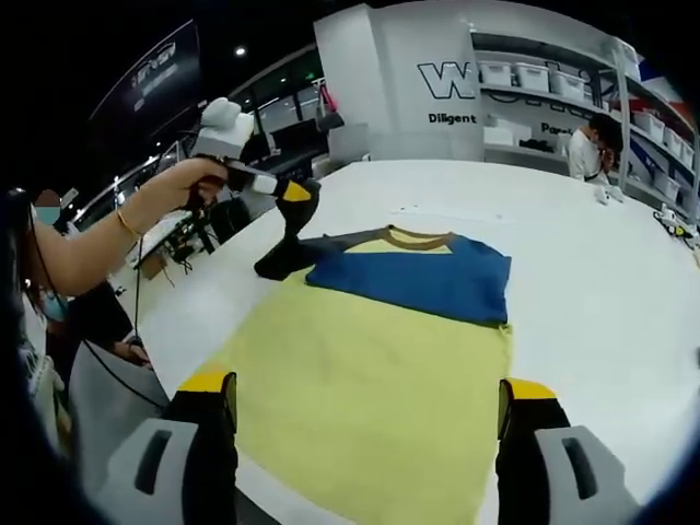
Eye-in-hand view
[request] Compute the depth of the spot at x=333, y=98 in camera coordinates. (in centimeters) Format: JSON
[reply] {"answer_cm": 205.2}
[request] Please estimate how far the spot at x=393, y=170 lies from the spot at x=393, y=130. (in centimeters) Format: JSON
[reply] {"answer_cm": 174.8}
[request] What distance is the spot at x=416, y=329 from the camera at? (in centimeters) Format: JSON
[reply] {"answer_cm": 26.0}
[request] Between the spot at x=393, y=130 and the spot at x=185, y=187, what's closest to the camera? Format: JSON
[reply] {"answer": "spot at x=185, y=187"}
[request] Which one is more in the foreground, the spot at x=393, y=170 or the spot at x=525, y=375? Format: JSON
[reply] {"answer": "spot at x=525, y=375"}
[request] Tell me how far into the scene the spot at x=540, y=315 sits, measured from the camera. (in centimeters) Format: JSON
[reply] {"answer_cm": 22.9}
